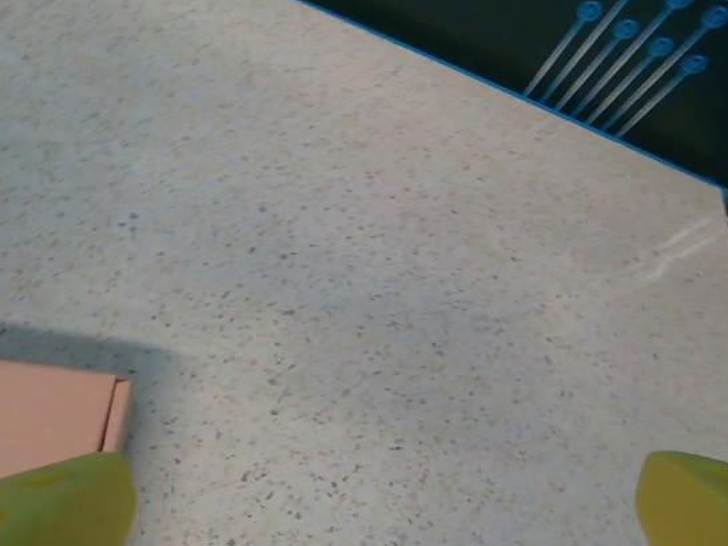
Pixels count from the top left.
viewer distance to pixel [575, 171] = 47.2 centimeters
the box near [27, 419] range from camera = 21.5 centimeters
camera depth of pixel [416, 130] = 42.8 centimeters
